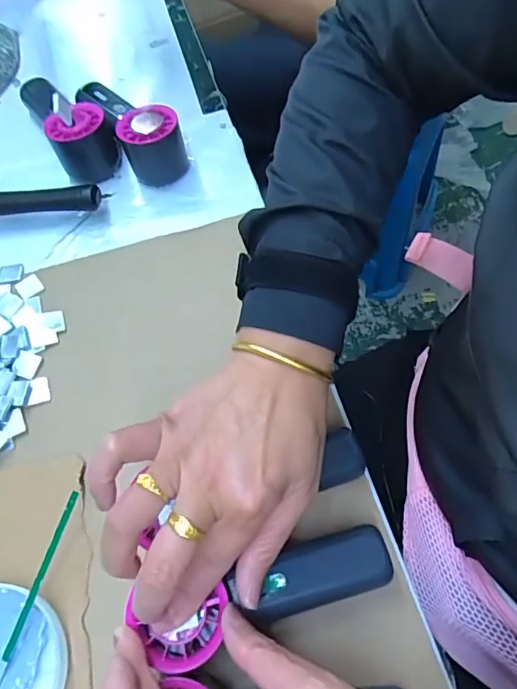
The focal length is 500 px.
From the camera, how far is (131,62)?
593 mm

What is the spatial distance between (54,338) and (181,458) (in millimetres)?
219

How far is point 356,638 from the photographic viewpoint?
320 mm

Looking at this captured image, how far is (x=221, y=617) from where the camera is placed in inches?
10.76

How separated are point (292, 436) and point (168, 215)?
29.3 cm

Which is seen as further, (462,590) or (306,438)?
(462,590)

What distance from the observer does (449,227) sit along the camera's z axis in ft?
4.47

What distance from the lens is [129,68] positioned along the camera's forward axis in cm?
58.5

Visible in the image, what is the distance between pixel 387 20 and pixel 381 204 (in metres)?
0.10

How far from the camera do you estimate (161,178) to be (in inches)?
19.35

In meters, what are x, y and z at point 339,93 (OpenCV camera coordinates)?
(0.046, -0.143, 0.282)

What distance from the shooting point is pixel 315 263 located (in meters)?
0.28

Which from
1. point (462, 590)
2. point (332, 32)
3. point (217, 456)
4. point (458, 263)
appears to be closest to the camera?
point (217, 456)

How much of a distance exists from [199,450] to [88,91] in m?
0.44

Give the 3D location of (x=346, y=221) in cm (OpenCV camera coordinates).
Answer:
(5.0, -7.1, 28.4)

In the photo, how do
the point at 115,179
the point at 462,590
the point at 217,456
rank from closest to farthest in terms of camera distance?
the point at 217,456 → the point at 462,590 → the point at 115,179

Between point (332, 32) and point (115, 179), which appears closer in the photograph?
point (332, 32)

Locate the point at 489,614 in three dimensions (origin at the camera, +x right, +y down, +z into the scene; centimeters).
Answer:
(15.2, 17.8, 32.7)

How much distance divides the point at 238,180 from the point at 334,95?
0.728 feet

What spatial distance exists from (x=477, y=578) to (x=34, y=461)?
325 millimetres

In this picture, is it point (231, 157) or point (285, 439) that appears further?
point (231, 157)

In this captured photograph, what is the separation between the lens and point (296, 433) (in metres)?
0.27

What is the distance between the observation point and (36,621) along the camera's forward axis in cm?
31.7
